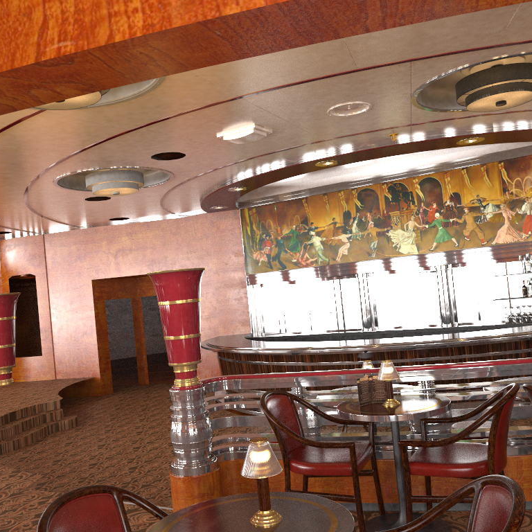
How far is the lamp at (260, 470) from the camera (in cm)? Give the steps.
Opposite edges: (261, 437), (261, 528)
Real size ≈ 28.3 cm
Size in pixels = 528 - 437 = 91 px
Focal length ≈ 610 px
Distance = focal length · real size / size in pixels = 610 · 28.3 / 91 = 189.7 cm
